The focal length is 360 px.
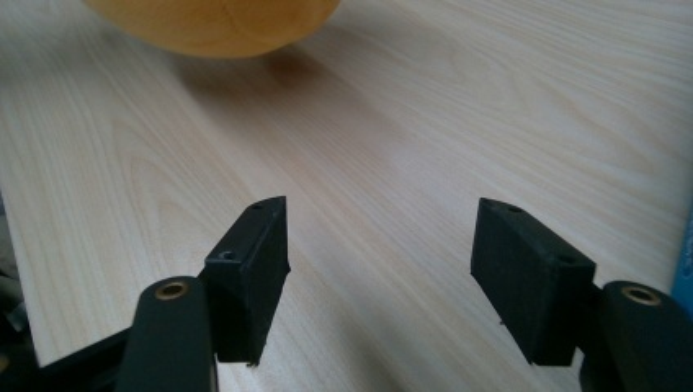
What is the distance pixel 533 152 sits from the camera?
0.159m

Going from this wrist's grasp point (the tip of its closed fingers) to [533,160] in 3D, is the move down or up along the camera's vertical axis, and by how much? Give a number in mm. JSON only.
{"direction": "up", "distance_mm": 22}

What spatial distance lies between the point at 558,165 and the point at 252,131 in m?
0.151

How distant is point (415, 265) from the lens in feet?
0.450

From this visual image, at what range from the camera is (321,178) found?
0.169 metres

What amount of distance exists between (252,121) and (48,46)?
0.734 ft

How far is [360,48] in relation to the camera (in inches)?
8.82

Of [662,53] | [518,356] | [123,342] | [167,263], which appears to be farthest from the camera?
[662,53]

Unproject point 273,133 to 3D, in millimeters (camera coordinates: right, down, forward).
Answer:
(-39, -34, 191)

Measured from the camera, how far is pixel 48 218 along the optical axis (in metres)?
0.180

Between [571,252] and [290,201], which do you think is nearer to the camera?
[571,252]

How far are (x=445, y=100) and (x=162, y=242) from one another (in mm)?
155

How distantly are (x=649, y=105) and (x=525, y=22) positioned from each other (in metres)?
0.087

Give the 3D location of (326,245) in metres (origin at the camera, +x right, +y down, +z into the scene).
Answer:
(-0.008, 0.021, 0.148)

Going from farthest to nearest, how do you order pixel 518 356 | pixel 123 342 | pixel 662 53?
pixel 662 53, pixel 518 356, pixel 123 342

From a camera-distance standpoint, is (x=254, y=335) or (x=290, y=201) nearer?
(x=254, y=335)

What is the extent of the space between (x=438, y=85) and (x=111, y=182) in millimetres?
183

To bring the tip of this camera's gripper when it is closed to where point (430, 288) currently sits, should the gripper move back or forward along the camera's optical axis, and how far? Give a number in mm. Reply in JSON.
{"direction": "forward", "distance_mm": 19}

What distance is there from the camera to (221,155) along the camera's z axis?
0.187m

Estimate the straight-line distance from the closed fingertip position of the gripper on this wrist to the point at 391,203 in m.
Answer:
0.044

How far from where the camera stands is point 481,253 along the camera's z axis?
0.096 metres

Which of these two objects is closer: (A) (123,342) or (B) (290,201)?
(A) (123,342)

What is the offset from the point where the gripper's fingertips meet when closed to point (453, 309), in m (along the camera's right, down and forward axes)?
(0.029, 0.034, 0.014)

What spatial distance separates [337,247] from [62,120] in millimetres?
208

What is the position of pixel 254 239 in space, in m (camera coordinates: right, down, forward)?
(-0.020, 0.009, 0.076)

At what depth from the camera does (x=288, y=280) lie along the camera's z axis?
0.465 feet

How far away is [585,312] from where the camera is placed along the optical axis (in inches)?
2.63
